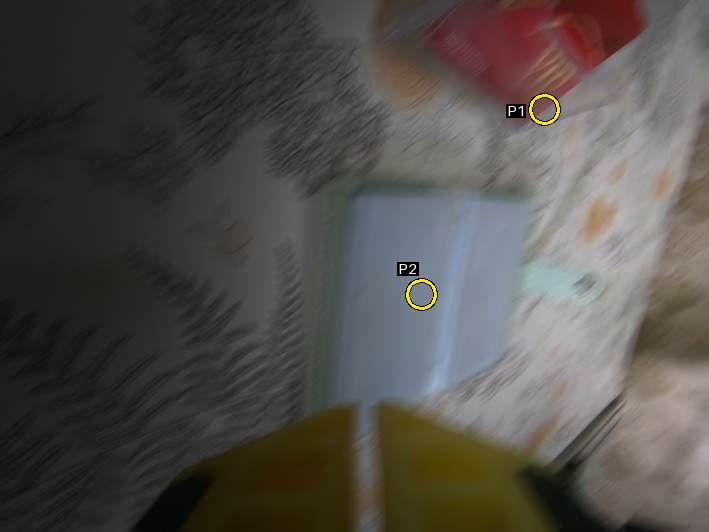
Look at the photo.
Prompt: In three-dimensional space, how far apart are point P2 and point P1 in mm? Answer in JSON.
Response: {"answer_mm": 101}

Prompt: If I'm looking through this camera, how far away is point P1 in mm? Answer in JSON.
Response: {"answer_mm": 191}

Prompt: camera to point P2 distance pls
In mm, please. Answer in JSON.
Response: {"answer_mm": 174}

